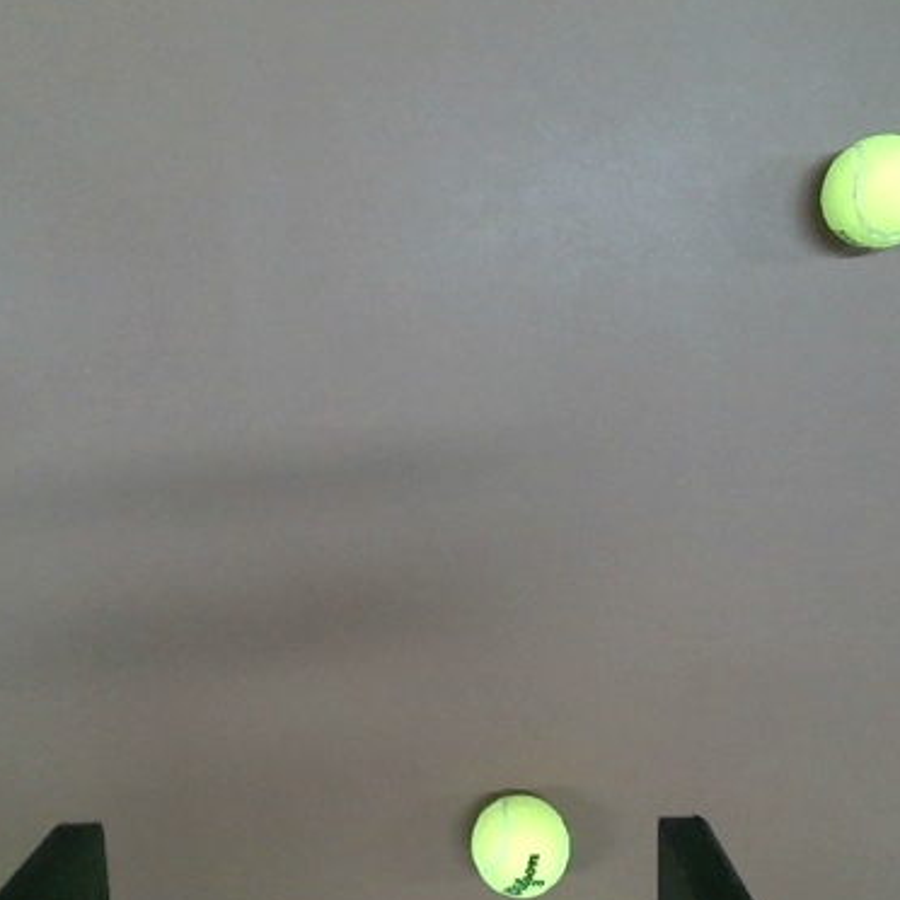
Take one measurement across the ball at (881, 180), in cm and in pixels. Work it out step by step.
Physical size ≈ 6.5 cm
Edges: (881, 134), (881, 247)
Apparent size = 247 - 134 = 113 px
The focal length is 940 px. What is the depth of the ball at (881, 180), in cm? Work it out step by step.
Distance from the camera = focal length · physical size / apparent size = 940 · 6.5 / 113 = 54.1 cm
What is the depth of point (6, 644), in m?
0.671
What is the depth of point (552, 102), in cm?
58.8
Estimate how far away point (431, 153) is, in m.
0.596
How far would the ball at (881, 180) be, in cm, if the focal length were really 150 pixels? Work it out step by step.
Distance from the camera = focal length · physical size / apparent size = 150 · 6.5 / 113 = 8.6 cm
